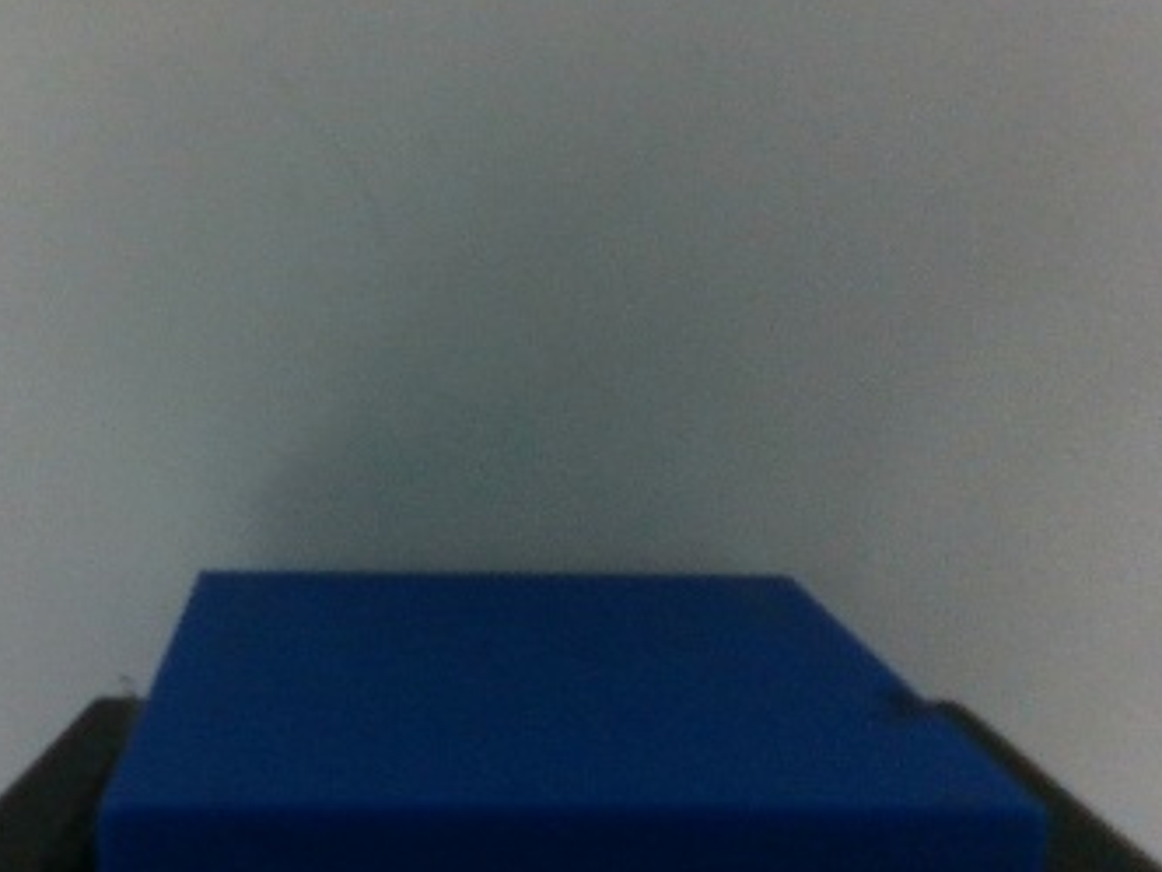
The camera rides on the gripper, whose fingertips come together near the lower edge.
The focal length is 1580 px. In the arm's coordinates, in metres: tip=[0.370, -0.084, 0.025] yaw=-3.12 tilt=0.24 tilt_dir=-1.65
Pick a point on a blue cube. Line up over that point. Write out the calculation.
Blue cube: at (561, 803)
Going straight down, the gripper lands at: (519, 835)
Offset right in the picture ≈ 0.001 m
Offset up in the picture ≈ 0.010 m
Picture right, in the arm's axes = (cos(yaw), sin(yaw)) = (cos(-3.12), sin(-3.12)) = (-1.000, -0.022)
Picture up, in the arm's axes = (-sin(yaw), cos(yaw)) = (0.022, -1.000)
Move = offset right × picture right + offset up × picture up = 0.001 × (-1.000, -0.022) + 0.010 × (0.022, -1.000) = (-0.001, -0.010) m
Goal = tip + move = (0.370, -0.084) + (-0.001, -0.010) = (0.369, -0.094) m
Distance to move = √((-0.001)² + (-0.010)²) = 0.010 m
Lined up before the move (within 0.02 m)? 0.010 < 0.02, so yes
